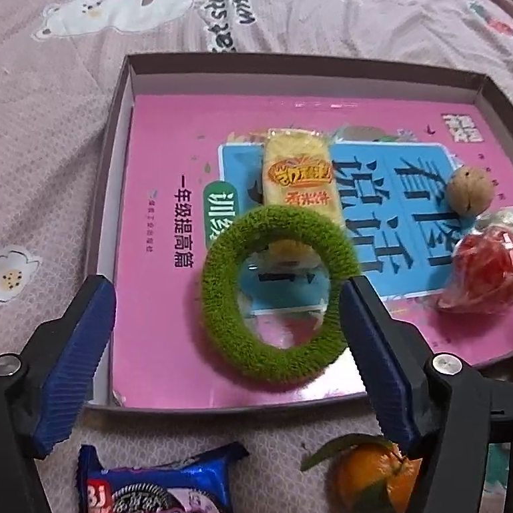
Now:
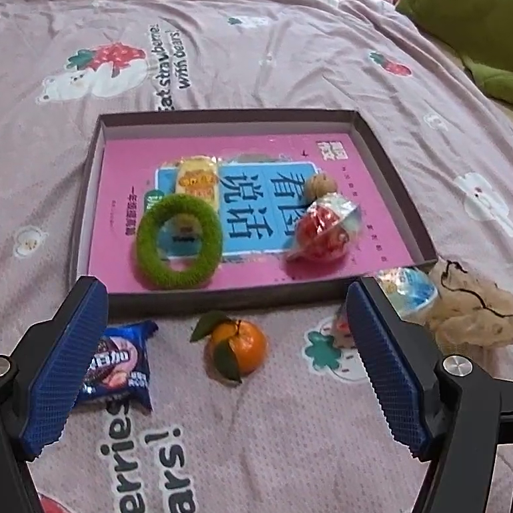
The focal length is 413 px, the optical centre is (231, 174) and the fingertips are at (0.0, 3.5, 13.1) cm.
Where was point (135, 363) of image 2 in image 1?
out of view
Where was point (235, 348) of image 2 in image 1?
[392, 491]
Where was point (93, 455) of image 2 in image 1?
out of view
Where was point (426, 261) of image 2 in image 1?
out of view
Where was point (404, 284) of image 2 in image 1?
out of view
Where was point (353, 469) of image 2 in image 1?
out of view
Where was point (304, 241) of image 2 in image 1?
[478, 288]
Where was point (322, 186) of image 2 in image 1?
[480, 189]
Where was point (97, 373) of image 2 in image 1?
out of view
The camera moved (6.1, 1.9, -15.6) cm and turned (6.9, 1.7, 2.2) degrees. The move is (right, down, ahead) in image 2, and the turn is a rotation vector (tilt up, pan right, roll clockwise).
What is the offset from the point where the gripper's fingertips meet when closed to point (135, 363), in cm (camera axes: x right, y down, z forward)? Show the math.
Match in image 1: out of view, so can't triangulate
Depth by eye ≈ 24.7 cm
Right of the camera ≈ -6.3 cm
Down from the camera ≈ 12.4 cm
Offset = (right, down, depth) − fingertips = (-6.3, 12.4, 24.7) − (0.0, 3.5, 13.1) = (-6.3, 8.9, 11.6) cm
Would closing now pinch that exact spot? no
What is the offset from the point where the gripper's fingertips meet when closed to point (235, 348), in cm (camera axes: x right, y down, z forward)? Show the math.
Match in image 1: (392, 491)
Lens distortion: too large to triangulate
Depth by eye ≈ 25.5 cm
Right of the camera ≈ 0.3 cm
Down from the camera ≈ 11.4 cm
Offset = (right, down, depth) − fingertips = (0.3, 11.4, 25.5) − (0.0, 3.5, 13.1) = (0.3, 7.9, 12.4) cm
Would closing now pinch that exact spot? no
